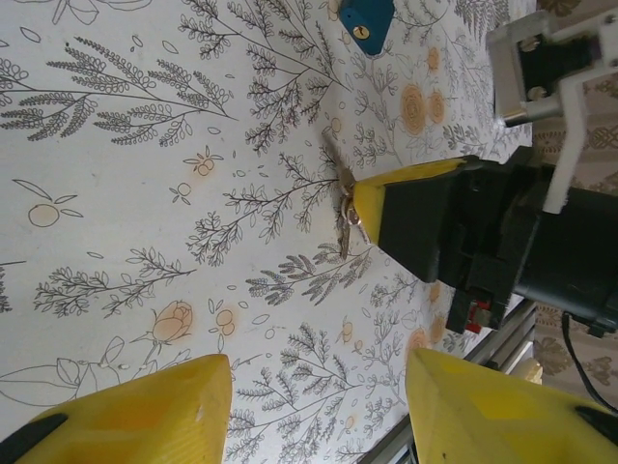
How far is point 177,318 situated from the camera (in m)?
0.164

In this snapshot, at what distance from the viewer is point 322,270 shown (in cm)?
23.1

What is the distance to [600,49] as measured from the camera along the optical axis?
131 mm

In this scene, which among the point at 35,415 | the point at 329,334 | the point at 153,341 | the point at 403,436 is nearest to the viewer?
the point at 35,415

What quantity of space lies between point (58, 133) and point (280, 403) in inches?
6.74

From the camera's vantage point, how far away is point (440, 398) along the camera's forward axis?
0.227 feet

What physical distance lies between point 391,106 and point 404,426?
266 mm

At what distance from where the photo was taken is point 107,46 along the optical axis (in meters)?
0.137

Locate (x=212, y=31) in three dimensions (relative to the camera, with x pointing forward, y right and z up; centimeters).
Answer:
(16.7, -4.4, 9.0)

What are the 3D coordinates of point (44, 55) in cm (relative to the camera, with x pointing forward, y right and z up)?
(12.4, -8.9, 5.9)

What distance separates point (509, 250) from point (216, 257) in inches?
4.96

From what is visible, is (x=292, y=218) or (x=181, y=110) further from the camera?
(x=292, y=218)

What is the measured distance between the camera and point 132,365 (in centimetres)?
15.2

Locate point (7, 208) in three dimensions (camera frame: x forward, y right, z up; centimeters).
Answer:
(11.9, -9.8, 0.8)

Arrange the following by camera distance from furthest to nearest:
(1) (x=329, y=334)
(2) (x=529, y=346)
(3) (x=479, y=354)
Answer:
(2) (x=529, y=346), (3) (x=479, y=354), (1) (x=329, y=334)

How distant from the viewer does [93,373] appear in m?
0.141

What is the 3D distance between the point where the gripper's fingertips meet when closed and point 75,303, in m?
0.097

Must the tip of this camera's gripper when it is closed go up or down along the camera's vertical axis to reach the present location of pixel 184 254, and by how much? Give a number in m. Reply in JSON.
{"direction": "up", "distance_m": 0.025}

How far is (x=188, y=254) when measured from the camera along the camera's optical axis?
0.166m

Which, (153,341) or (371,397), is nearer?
(153,341)

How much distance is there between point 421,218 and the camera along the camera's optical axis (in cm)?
18.8

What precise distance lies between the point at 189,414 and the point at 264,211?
13.6cm

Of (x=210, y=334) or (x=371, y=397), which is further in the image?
(x=371, y=397)

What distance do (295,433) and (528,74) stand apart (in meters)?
0.220

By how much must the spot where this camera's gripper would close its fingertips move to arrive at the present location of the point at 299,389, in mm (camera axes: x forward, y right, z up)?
(130, -9, -59)

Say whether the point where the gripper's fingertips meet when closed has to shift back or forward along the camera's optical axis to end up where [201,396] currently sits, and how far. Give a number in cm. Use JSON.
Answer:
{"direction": "back", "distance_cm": 2.1}

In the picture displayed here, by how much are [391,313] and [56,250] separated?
23.0 centimetres
